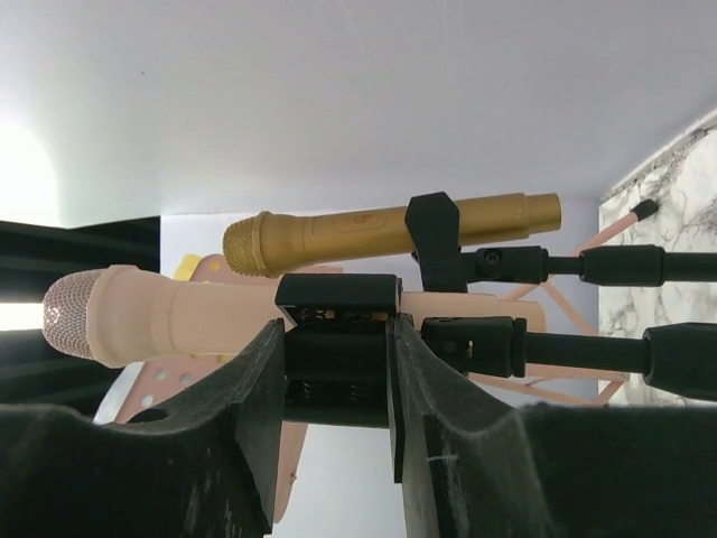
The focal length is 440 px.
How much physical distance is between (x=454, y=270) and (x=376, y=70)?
19.5 cm

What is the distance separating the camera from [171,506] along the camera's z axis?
0.056m

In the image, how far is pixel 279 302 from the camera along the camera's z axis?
0.146 metres

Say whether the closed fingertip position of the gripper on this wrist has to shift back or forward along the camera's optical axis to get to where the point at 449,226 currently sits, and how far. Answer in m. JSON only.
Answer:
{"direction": "forward", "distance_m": 0.133}

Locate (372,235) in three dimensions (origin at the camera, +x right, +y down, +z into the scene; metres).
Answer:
(0.007, -0.025, 0.298)

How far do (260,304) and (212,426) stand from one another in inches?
5.22

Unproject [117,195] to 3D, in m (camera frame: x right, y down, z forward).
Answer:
(-0.456, -0.143, 0.811)

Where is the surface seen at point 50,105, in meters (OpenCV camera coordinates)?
(-0.312, -0.167, 0.435)

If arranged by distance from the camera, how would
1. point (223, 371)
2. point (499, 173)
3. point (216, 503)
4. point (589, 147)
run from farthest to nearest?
point (499, 173), point (589, 147), point (223, 371), point (216, 503)

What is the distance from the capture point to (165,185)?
74.8 centimetres

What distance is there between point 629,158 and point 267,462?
621 millimetres

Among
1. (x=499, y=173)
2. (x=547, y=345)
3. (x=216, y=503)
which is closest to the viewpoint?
(x=216, y=503)

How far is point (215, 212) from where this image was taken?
3.220 ft

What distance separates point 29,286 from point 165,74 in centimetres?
204.2

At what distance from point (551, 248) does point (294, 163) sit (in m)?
0.501

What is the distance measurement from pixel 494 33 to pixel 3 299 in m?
2.234

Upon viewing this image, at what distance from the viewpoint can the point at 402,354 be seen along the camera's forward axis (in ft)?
0.361

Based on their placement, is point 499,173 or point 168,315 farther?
point 499,173

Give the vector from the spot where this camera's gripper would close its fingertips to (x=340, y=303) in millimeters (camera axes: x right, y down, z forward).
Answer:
(-2, -9, 0)

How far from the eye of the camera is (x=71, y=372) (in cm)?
213.9

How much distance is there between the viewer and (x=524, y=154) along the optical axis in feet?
1.839

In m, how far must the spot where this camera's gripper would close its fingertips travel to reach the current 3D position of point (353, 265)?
0.756

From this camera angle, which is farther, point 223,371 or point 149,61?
point 149,61

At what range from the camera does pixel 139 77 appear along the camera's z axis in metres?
0.379

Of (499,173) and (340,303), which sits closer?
(340,303)

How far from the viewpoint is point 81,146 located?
547mm

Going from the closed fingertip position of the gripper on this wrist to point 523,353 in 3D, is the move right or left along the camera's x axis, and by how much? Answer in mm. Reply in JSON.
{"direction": "right", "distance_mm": 71}
